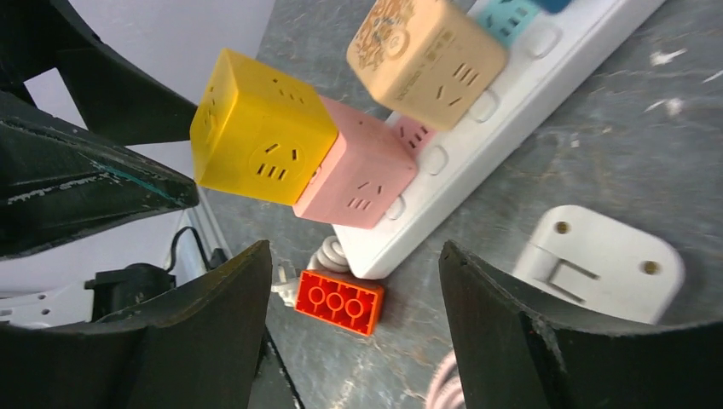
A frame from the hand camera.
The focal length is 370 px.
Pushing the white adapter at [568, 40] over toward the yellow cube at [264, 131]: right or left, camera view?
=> left
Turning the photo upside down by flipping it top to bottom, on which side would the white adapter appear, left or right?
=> right
